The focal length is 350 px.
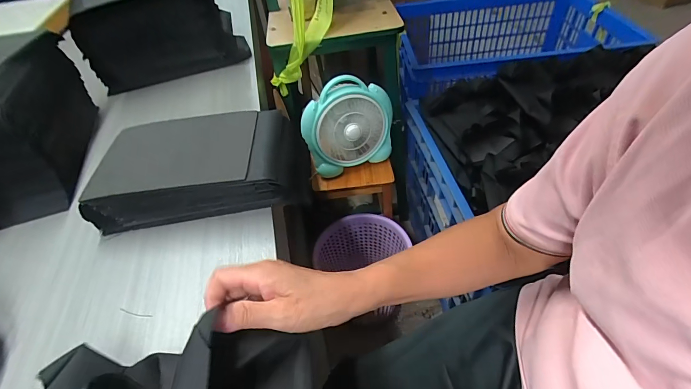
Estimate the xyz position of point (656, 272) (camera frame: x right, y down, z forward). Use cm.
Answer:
(19.0, 4.8, 21.4)

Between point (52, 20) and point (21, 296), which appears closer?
point (21, 296)

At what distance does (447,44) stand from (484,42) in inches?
6.82

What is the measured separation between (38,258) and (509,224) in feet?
1.968

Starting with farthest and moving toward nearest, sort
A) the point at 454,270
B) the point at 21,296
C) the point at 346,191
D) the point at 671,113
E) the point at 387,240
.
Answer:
the point at 387,240
the point at 346,191
the point at 21,296
the point at 454,270
the point at 671,113

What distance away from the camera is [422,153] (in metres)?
1.027

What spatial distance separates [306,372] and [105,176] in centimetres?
38.8

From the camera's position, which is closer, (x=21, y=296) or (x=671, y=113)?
(x=671, y=113)

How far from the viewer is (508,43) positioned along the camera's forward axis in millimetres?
1705

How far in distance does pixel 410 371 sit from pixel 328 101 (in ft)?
1.976

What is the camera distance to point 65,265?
0.460 m

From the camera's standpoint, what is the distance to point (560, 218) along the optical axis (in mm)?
310

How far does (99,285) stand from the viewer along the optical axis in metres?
0.433

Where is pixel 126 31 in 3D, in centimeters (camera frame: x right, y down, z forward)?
(-40.0, -29.7, 63.8)

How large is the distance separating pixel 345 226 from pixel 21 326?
0.746 metres

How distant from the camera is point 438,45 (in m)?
1.725

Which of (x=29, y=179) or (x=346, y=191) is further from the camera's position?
(x=346, y=191)

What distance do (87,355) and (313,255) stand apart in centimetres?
70.5

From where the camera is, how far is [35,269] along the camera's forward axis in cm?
46.1

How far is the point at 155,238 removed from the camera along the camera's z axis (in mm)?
473

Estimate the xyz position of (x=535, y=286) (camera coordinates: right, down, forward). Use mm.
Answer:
(251, 121, 459)

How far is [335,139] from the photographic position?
0.895 meters

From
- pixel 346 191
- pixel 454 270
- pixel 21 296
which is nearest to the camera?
pixel 454 270
